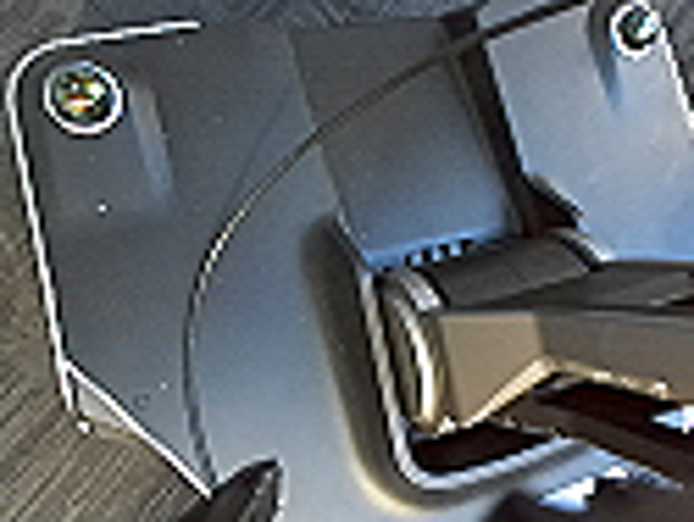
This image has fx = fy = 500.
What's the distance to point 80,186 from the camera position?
About 37.2cm

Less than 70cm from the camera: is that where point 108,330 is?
Yes

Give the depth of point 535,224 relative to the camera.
About 48.9cm

